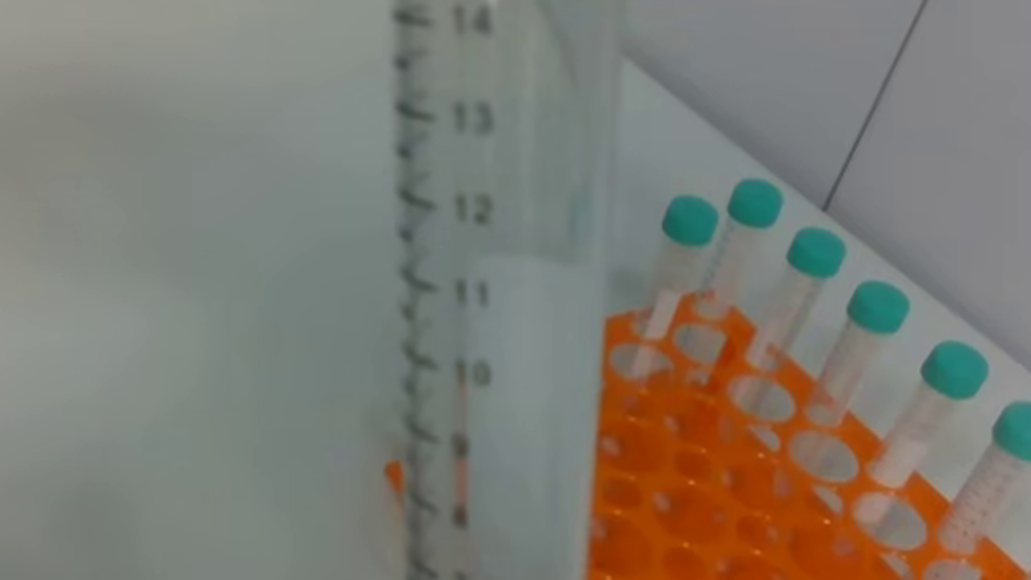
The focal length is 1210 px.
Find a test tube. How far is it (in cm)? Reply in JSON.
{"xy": [954, 371], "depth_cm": 43.8}
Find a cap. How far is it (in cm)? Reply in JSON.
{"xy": [1030, 431], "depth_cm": 42.5}
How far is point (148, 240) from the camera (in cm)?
57.9
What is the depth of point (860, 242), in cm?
71.0
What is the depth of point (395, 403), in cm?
53.7
